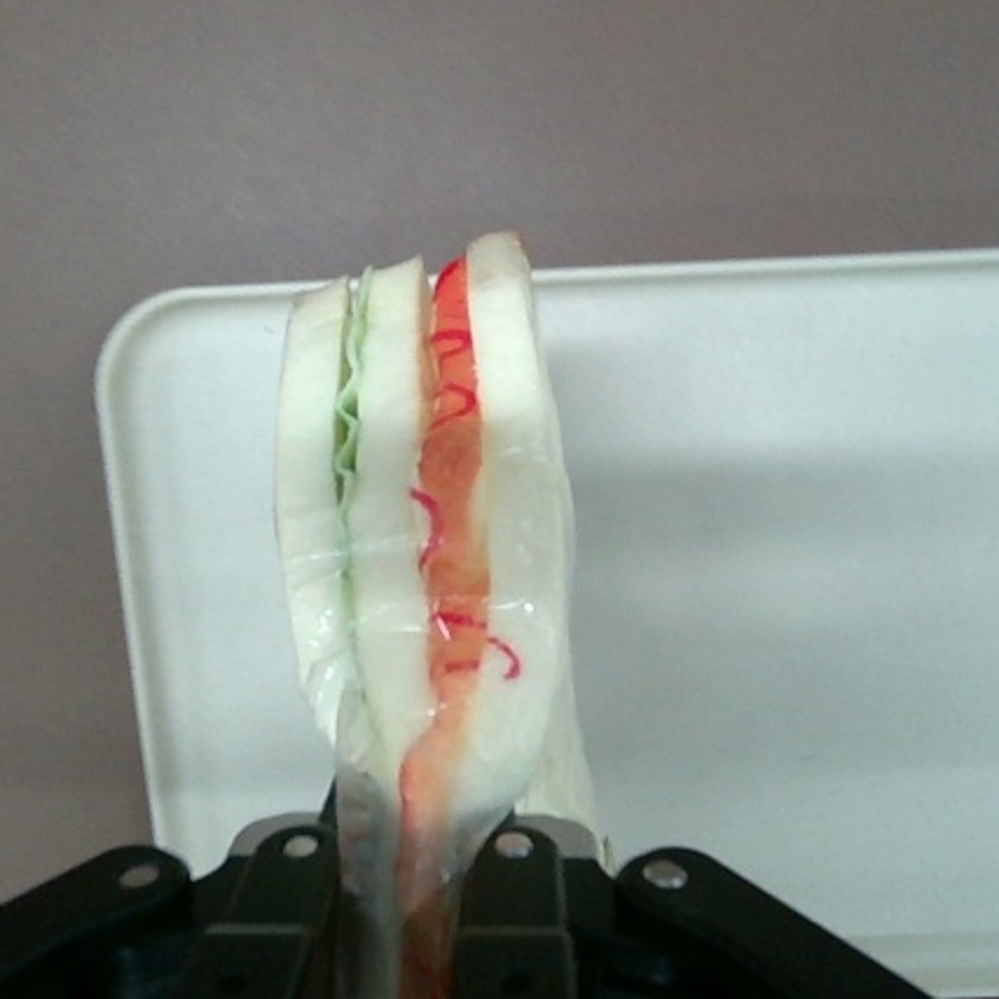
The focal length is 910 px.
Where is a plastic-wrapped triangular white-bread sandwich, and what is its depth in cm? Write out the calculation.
Pixel: (426, 518)
Edges: (301, 658), (566, 615)
Apparent size = √((566 − 301)² + (658 − 615)²) = 268 px
Actual size ≈ 3.9 cm
Distance = focal length × actual size / apparent size = 910 × 3.9 / 268 = 13.2 cm
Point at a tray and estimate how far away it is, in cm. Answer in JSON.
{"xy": [908, 501], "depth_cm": 30.7}
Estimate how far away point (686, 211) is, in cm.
29.3
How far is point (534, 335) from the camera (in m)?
0.148
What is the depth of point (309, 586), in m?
0.135
